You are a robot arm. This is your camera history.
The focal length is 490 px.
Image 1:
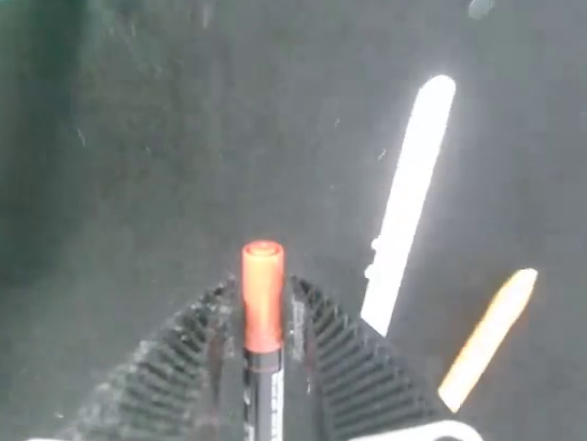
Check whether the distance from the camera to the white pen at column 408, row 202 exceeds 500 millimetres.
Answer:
Nope.
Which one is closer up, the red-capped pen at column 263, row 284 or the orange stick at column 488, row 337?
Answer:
red-capped pen
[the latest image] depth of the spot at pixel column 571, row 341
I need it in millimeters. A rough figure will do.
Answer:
234
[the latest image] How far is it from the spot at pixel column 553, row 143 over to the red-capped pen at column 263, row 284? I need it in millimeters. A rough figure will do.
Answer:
166
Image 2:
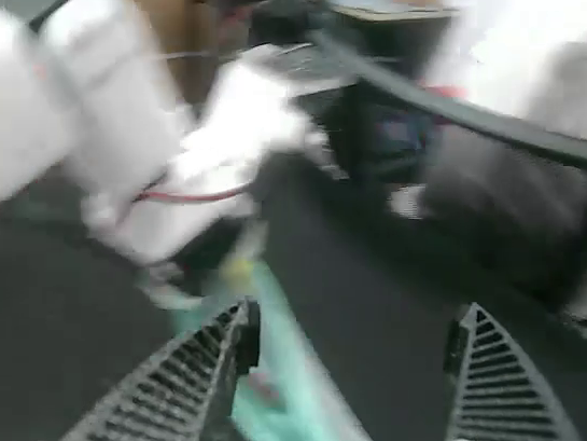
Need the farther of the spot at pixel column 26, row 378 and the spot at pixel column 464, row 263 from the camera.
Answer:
spot at pixel column 464, row 263
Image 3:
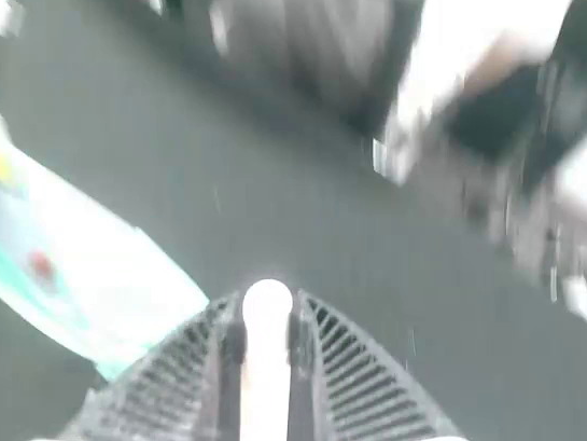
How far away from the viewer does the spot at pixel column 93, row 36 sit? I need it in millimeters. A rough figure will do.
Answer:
589
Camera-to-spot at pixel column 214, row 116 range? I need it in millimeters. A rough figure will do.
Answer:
549
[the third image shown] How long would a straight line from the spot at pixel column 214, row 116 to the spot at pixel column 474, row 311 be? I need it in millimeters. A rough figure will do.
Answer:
341
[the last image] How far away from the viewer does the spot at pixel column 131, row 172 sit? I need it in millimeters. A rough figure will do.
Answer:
473
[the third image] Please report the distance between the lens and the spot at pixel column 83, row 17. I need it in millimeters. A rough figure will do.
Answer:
607
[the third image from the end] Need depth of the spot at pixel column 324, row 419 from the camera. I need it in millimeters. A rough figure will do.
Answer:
85
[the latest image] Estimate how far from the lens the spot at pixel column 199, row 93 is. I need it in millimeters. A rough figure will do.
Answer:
567
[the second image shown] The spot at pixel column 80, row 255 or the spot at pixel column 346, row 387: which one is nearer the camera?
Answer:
spot at pixel column 346, row 387
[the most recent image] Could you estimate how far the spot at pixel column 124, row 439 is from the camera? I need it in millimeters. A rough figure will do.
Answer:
81
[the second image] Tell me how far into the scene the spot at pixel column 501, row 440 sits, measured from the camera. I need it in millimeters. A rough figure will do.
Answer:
81
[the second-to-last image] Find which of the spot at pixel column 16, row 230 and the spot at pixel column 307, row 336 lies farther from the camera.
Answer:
spot at pixel column 16, row 230
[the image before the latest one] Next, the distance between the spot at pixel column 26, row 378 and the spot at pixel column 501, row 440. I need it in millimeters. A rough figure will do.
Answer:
386
